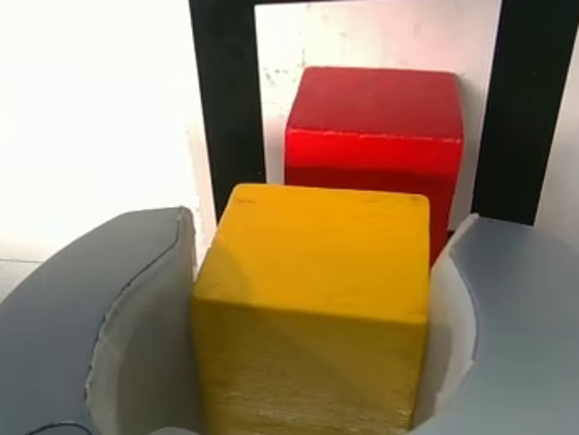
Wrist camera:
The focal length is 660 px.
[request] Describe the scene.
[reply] A yellow cube sits between two grey gripper fingers, with a red cube just behind it. The surface is white with black strips running along both sides of the red cube.
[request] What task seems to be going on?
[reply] Picking up or placing a yellow cube
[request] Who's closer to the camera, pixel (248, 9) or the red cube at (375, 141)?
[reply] The red cube at (375, 141)
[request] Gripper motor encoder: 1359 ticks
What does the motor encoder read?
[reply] 1359 ticks
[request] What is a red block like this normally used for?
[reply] Stacking or building
